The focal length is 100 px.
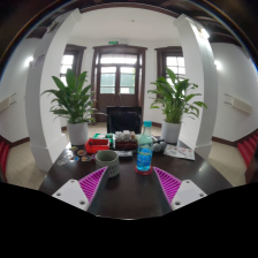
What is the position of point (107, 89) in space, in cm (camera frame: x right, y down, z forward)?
(-98.1, -175.4, 420.1)

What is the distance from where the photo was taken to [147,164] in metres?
0.411

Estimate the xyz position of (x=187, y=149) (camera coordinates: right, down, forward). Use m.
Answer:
(0.412, 0.148, 0.626)

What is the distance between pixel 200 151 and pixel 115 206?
1457 mm

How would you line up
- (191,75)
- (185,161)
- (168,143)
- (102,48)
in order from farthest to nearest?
(102,48) > (191,75) > (168,143) > (185,161)

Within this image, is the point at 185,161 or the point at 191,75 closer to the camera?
the point at 185,161

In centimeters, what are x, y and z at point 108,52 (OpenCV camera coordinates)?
(-94.8, -347.2, 353.3)

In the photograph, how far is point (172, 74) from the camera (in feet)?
2.174

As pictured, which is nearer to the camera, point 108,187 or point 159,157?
point 108,187

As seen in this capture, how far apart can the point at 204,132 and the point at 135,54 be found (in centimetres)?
435.7

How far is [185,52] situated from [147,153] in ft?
5.619

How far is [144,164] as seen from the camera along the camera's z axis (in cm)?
40.8

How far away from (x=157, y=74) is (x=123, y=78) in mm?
1495

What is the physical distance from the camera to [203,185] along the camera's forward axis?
0.982 feet

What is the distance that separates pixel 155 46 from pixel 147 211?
5.175 metres

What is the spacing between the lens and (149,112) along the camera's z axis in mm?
4452

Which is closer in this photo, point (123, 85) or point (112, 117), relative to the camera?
point (112, 117)

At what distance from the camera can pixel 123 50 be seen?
338.4 cm

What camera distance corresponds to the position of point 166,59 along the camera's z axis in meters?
3.458

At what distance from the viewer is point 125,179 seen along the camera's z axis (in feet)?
1.288

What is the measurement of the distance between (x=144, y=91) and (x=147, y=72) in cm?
90.8

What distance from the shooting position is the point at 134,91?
14.344 ft

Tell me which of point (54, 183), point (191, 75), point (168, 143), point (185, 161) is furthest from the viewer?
point (191, 75)
